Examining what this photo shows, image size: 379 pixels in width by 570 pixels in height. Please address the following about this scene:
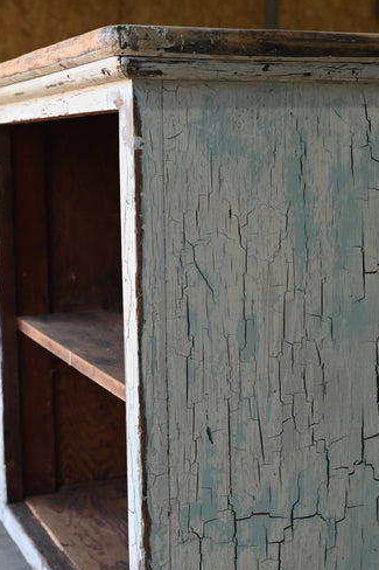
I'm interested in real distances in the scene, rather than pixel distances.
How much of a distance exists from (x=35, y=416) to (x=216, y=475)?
3.19ft

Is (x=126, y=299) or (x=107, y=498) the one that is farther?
(x=107, y=498)

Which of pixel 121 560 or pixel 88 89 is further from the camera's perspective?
pixel 121 560

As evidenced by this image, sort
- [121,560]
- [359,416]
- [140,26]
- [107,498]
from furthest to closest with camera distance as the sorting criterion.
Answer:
1. [107,498]
2. [121,560]
3. [359,416]
4. [140,26]

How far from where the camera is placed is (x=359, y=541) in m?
1.40

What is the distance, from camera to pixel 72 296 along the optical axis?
88.6 inches

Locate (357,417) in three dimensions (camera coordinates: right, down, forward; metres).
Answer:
(0.23, 0.18, 1.38)

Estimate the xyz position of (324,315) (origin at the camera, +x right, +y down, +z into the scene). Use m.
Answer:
(0.18, 0.04, 1.35)

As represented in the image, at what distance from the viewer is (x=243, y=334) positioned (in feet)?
4.30

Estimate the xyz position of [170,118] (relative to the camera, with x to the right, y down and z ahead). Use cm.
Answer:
(-2, -20, 124)

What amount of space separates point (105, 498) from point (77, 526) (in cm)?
18

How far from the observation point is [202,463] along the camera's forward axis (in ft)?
4.27

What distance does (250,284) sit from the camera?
4.30 feet

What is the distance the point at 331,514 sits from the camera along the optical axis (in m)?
1.38

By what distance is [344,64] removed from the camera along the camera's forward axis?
1.29 meters

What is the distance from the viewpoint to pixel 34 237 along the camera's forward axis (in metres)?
2.20

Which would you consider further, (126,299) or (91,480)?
(91,480)

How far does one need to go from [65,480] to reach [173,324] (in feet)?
3.57

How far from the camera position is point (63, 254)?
2.24 m

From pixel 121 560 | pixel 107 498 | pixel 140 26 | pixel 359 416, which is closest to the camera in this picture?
pixel 140 26

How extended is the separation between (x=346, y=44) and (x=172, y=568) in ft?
2.32

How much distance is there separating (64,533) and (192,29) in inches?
45.0

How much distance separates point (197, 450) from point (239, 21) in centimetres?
905
